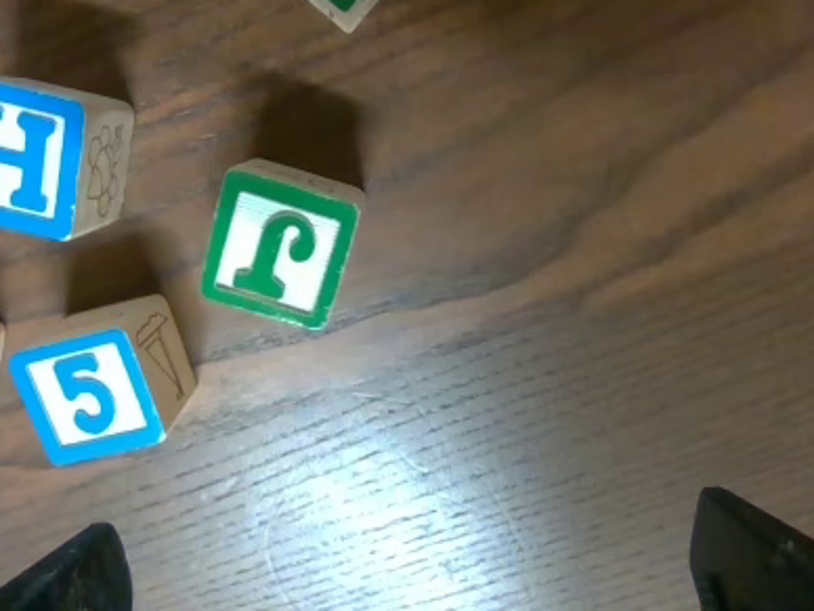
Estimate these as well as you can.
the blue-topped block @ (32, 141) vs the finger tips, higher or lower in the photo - higher
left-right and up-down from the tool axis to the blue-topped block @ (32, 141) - left by 8 cm and up by 4 cm
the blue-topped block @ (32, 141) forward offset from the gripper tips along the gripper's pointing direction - 7 cm
